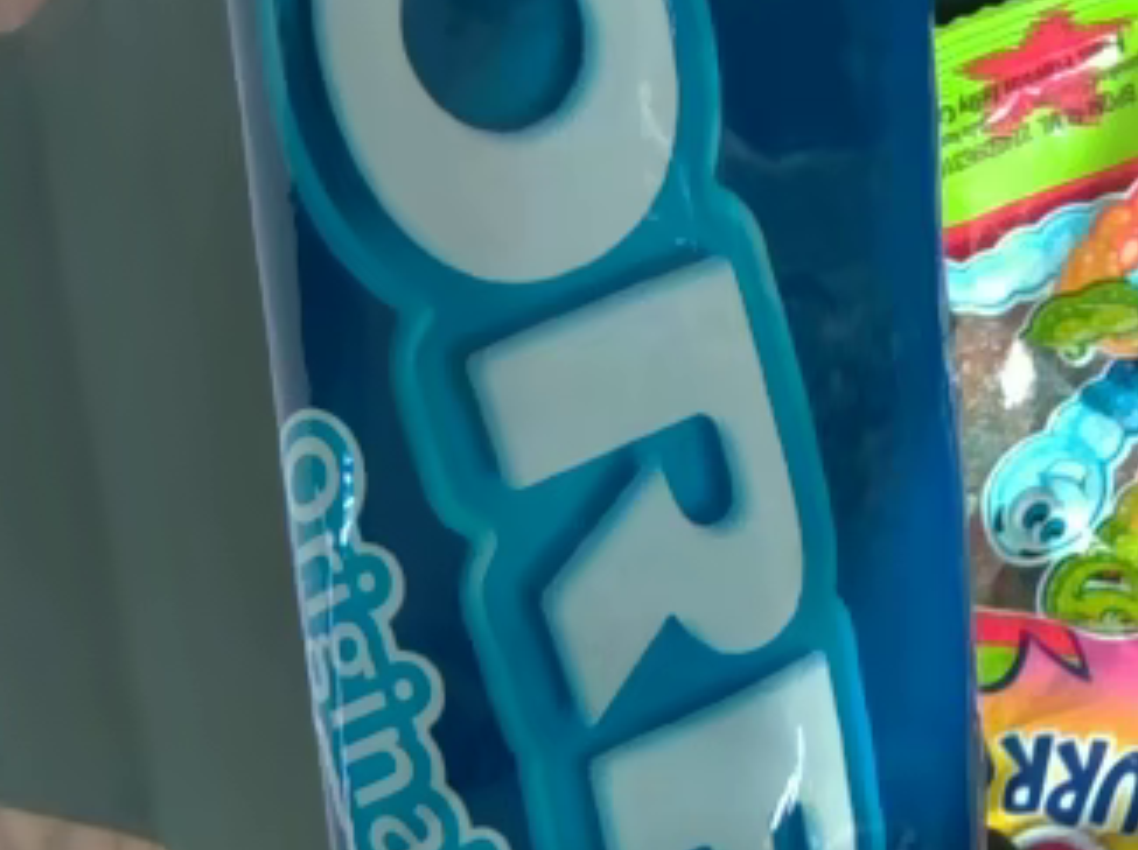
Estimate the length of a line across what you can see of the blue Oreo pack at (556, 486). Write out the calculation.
Actual size ≈ 3.9 cm
Edge pixels: (288, 501), (953, 464)
Size in the image = sqrt((953 - 288)^2 + (501 - 464)^2) = 666 px
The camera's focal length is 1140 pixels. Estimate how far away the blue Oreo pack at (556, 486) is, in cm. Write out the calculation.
Distance from the camera = focal length * actual size / size in the image = 1140 * 3.9 / 666 = 6.7 cm
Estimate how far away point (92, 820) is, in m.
0.31
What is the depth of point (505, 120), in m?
0.06
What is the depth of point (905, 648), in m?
0.07
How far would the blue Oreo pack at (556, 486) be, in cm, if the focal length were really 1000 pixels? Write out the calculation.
Distance from the camera = focal length * actual size / size in the image = 1000 * 3.9 / 666 = 5.9 cm
